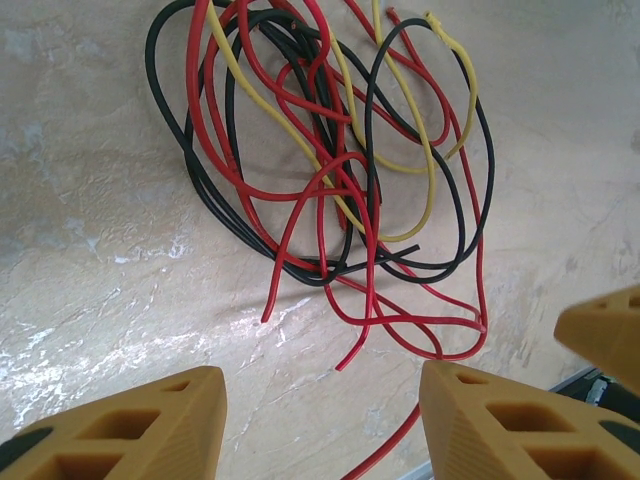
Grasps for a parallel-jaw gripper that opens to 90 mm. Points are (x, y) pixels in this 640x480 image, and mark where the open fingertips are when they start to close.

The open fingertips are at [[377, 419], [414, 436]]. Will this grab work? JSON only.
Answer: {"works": true}

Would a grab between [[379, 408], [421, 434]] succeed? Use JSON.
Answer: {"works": true}

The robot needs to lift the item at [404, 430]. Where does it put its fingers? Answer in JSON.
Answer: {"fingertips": [[366, 421], [419, 440]]}

